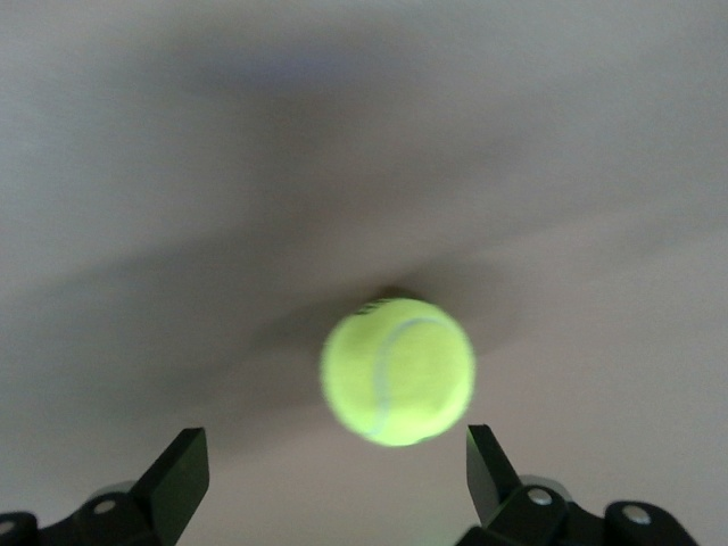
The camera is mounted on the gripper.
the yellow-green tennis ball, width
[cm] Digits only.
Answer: 7
